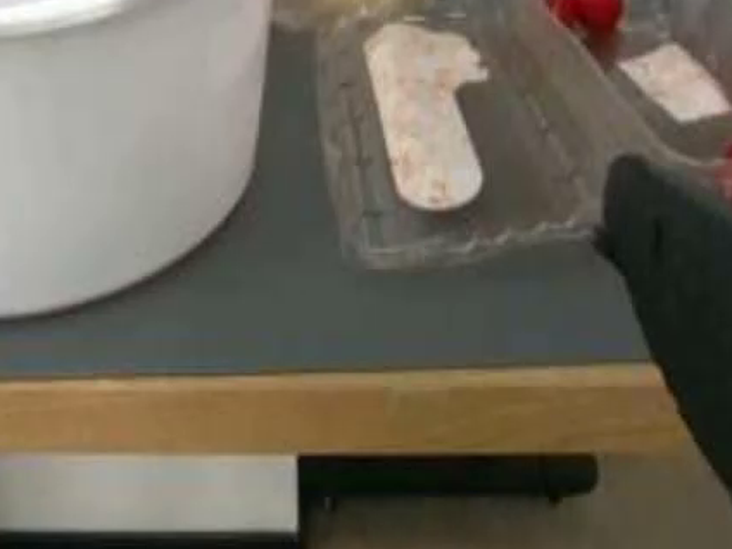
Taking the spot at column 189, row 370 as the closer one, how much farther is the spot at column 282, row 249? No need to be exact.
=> Approximately 5 cm.
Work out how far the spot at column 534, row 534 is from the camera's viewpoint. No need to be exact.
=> 133 cm from the camera.
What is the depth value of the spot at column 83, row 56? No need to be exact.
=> I'd say 24 cm.
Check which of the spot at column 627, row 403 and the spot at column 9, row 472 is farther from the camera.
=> the spot at column 9, row 472
